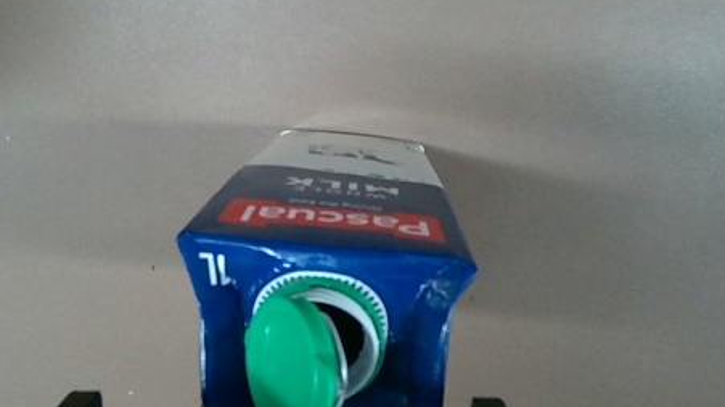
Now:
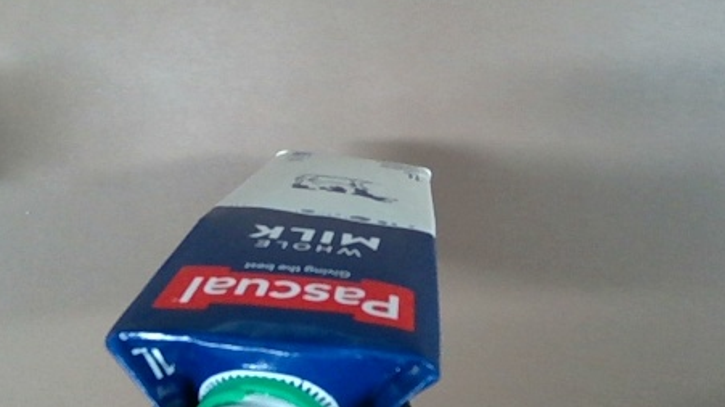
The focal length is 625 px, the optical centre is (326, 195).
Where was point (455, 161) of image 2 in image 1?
[568, 181]
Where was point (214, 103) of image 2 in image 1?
[280, 46]
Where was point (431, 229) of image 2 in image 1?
moved
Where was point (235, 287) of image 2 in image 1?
moved
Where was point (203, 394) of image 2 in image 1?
moved
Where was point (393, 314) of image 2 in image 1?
moved
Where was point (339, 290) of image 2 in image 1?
moved
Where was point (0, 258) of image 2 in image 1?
out of view
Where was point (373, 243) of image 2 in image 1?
moved
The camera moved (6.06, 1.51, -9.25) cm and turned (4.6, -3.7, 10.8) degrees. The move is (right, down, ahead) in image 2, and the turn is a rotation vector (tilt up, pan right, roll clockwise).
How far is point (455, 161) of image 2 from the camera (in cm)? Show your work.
Match in image 1: (568, 181)
Lens distortion: small
With the camera's turn undone = (568, 181) rotated by (-4.6, 3.7, -10.8) degrees = (613, 181)
Disparity in x = 613 - 455 = 158 px
Pixels from centre = 613 - 326 = 287 px
Depth = (focal length * move right - pixels from centre * move ahead) / disparity = (625 * 6.06 - 287 * (-9.25)) / 158 = (3787.5 - (-2654.75)) / 158 = 6442.25 / 158 = 40.8 cm
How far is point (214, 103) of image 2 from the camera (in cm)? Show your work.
Match in image 1: (280, 46)
Lens distortion: small
With the camera's turn undone = (280, 46) rotated by (-4.6, 3.7, -10.8) degrees = (299, 106)
Disparity in x = 299 - 214 = 85 px
Pixels from centre = 299 - 326 = -27 px
Depth = (focal length * move right - pixels from centre * move ahead) / disparity = (625 * 6.06 - (-27) * (-9.25)) / 85 = (3787.5 - 249.75) / 85 = 3537.75 / 85 = 41.6 cm
